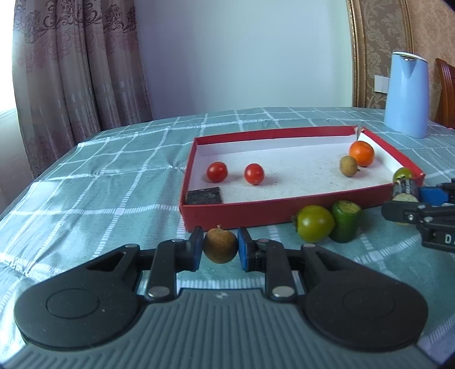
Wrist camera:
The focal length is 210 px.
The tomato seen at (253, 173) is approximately 26 mm in width.
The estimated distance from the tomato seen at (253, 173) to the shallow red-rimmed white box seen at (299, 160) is 102 mm.
